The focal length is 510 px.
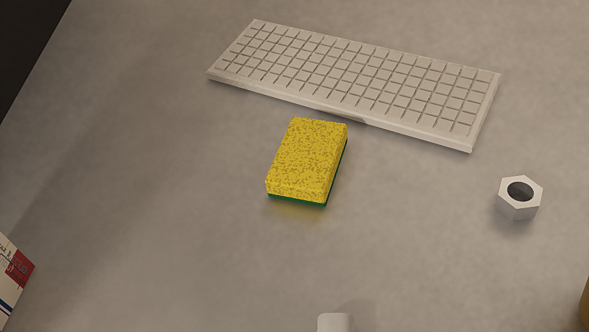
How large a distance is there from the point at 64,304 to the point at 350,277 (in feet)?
0.923

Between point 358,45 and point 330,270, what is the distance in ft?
1.074

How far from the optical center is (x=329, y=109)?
0.624 meters

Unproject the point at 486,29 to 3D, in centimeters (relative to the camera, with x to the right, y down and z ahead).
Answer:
(26.4, -18.7, 70.1)

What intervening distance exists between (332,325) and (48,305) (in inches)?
11.11

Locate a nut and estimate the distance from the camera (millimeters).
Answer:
[522,190], 516 millimeters

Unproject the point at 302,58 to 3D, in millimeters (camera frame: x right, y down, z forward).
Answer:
(11, -142, 679)

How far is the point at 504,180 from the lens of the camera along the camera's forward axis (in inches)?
20.18

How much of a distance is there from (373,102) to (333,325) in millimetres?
283

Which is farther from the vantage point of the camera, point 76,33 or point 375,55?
point 76,33

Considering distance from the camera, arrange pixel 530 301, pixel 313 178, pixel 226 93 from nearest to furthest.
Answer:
pixel 530 301, pixel 313 178, pixel 226 93

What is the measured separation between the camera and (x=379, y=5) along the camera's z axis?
0.767 metres

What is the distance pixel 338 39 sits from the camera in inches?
27.40

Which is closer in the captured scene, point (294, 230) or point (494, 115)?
point (294, 230)

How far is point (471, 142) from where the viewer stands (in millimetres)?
557

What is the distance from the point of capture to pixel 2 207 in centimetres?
59.0

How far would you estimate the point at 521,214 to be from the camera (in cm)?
49.8

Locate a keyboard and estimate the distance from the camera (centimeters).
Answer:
(361, 82), 63.5 centimeters

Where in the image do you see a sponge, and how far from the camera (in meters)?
[307,161], 0.547 meters

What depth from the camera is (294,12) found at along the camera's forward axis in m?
0.781
